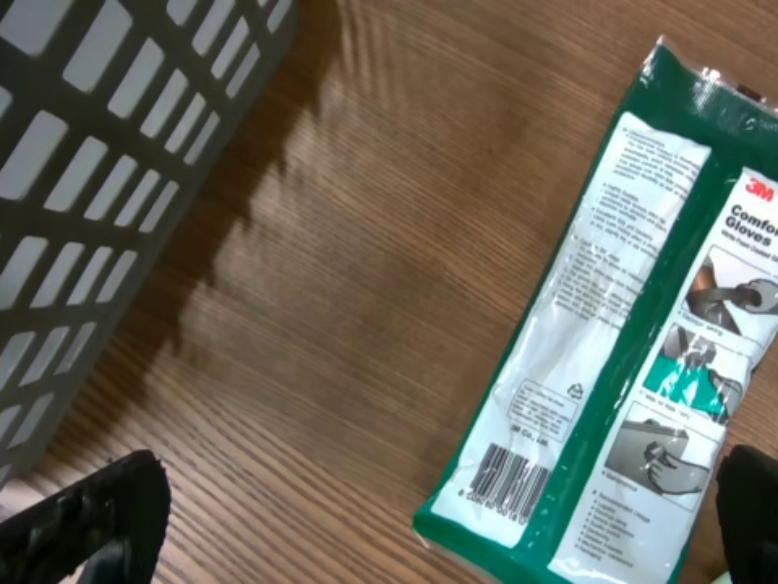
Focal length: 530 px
If the gripper must move toward the green pack, should it shift right or left in this view? -> right
If this image is rotated 90 degrees clockwise, would the green pack end up below or above the gripper? -> below
To set a sponge in the opposite half of the image from the printed barcode, should the robot put it in the left or right half? -> left
Should the camera pan left to bring the printed barcode to the centre of the shot? -> no
